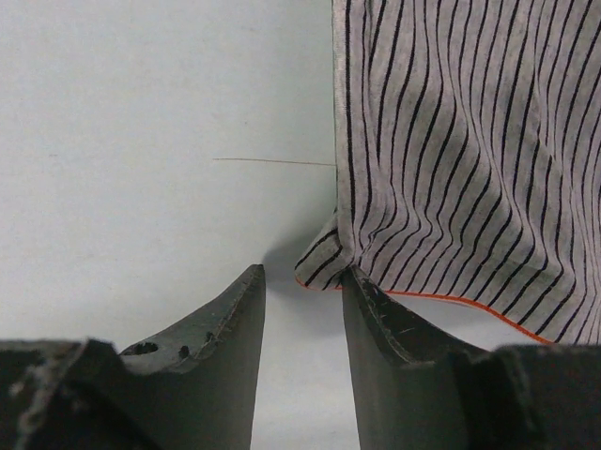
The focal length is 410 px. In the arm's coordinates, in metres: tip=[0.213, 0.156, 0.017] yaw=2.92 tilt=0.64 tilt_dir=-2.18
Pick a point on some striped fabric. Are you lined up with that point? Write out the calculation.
Striped fabric: at (516, 108)
Where the gripper would land, going straight down: (301, 271)
Error right in the picture ≈ 0.080 m
Error up in the picture ≈ 0.059 m
Picture right, in the arm's axes = (cos(yaw), sin(yaw)) = (cos(2.92), sin(2.92)) = (-0.976, 0.220)
Picture up, in the arm's axes = (-sin(yaw), cos(yaw)) = (-0.220, -0.976)
Move = error right × picture right + error up × picture up = 0.080 × (-0.976, 0.220) + 0.059 × (-0.220, -0.976) = (-0.091, -0.040) m
New position = tip + move = (0.213, 0.156) + (-0.091, -0.040) = (0.122, 0.116) m
Length of the move = √((-0.091)² + (-0.040)²) = 0.099 m
Lined up (within 0.02 m)? 0.099 ≥ 0.02, so no
